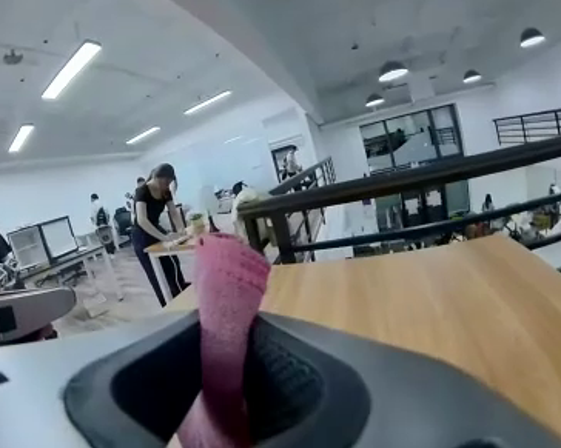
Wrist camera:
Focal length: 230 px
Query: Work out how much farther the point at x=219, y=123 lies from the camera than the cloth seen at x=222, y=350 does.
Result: 514 centimetres
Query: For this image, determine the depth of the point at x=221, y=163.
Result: 528 centimetres
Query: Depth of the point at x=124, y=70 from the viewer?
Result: 279 centimetres
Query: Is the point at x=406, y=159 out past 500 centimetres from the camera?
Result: yes
